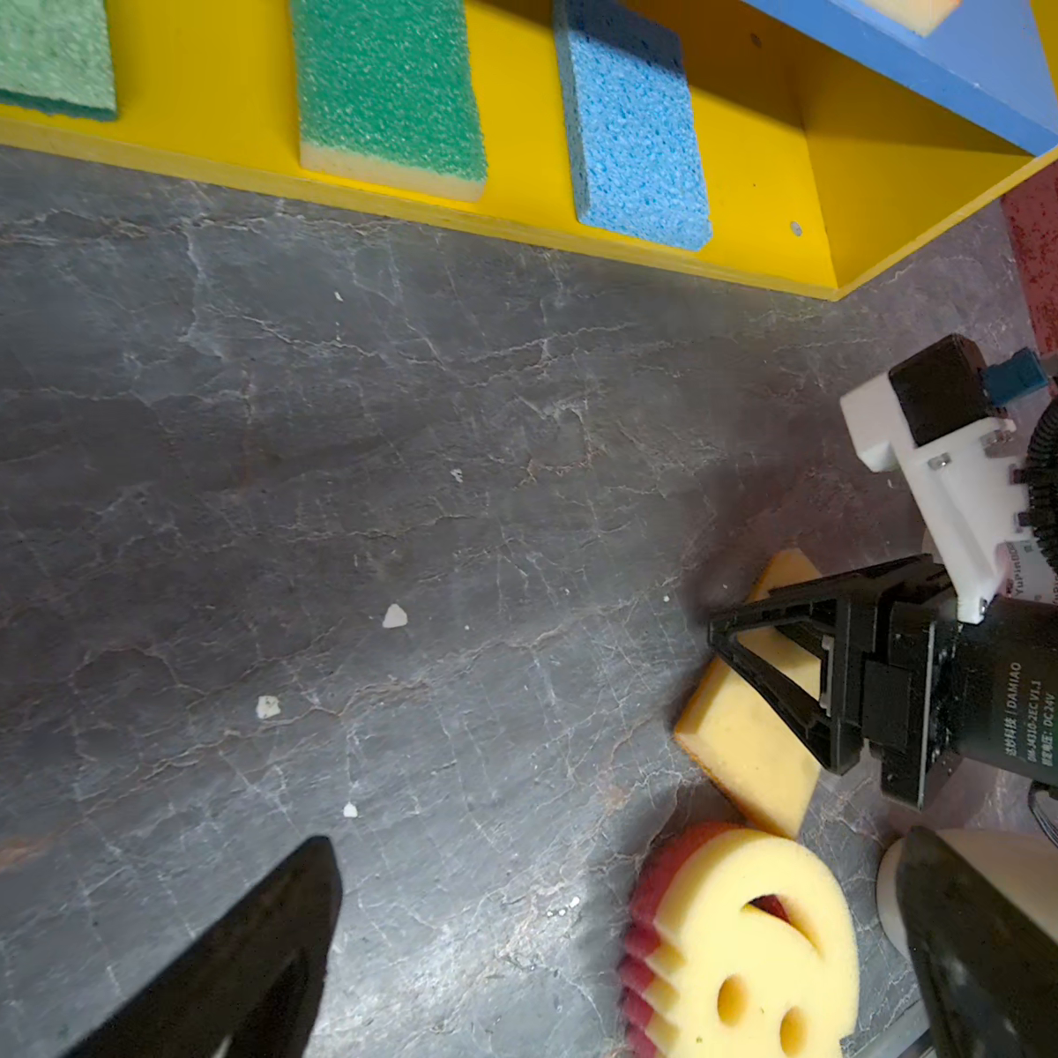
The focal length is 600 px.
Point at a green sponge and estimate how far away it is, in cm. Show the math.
Location: (387, 97)
Endpoints: (299, 106), (474, 94)
Size in the image = sqrt((474 - 299)^2 + (106 - 94)^2) = 175 px
True size: about 6.8 cm
Distance = focal length * true size / size in the image = 600 * 6.8 / 175 = 23.3 cm
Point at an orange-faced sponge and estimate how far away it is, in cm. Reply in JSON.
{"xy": [740, 972], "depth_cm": 23.3}
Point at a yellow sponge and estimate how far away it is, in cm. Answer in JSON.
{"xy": [727, 733], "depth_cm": 27.2}
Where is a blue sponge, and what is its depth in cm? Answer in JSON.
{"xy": [639, 189], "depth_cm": 29.8}
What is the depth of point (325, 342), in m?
0.232
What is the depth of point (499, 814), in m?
0.232
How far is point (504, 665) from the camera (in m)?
0.244
